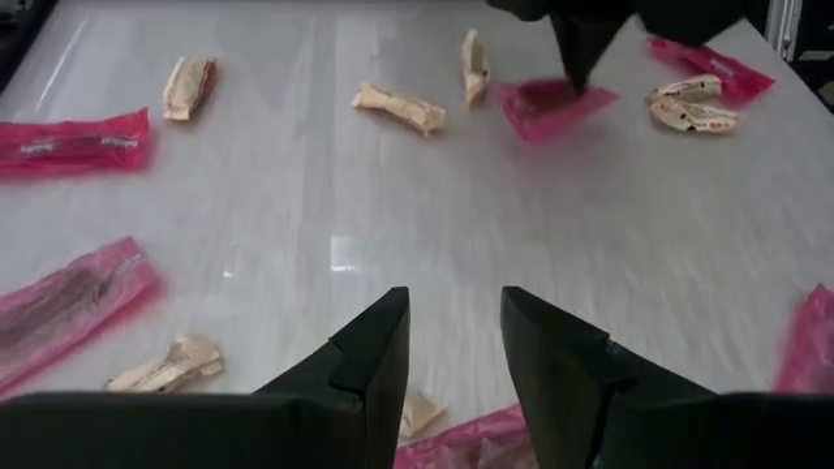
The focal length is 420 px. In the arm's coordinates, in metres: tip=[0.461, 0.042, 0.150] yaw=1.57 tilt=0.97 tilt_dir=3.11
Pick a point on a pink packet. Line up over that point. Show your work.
Pink packet: pixel (54, 312)
Where the gripper would land: (427, 428)
Offset right in the image ≈ -0.219 m
Offset up in the image ≈ 0.060 m
Image right, in the arm's axes = (cos(yaw), sin(yaw)) = (cos(1.57), sin(1.57)) = (0.001, 1.000)
Image up, in the arm's axes = (-sin(yaw), cos(yaw)) = (-1.000, 0.001)
Move = offset right × image right + offset up × image up = -0.219 × (0.001, 1.000) + 0.060 × (-1.000, 0.001) = (-0.060, -0.219) m
Target = tip + move = (0.461, 0.042) + (-0.060, -0.219) = (0.401, -0.177) m
Length of the move = √((-0.060)² + (-0.219)²) = 0.227 m
Lined up before the move (within 0.02 m)? 0.227 ≥ 0.02, so no
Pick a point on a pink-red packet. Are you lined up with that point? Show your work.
Pink-red packet: pixel (746, 84)
Where the gripper would land: (427, 428)
Offset right in the image ≈ 0.297 m
Offset up in the image ≈ 0.294 m
Image right, in the arm's axes = (cos(yaw), sin(yaw)) = (cos(1.57), sin(1.57)) = (0.001, 1.000)
Image up, in the arm's axes = (-sin(yaw), cos(yaw)) = (-1.000, 0.001)
Move = offset right × image right + offset up × image up = 0.297 × (0.001, 1.000) + 0.294 × (-1.000, 0.001) = (-0.294, 0.297) m
Target = tip + move = (0.461, 0.042) + (-0.294, 0.297) = (0.167, 0.339) m
Length of the move = √((-0.294)² + 0.297²) = 0.418 m
Lined up (within 0.02 m)? 0.418 ≥ 0.02, so no
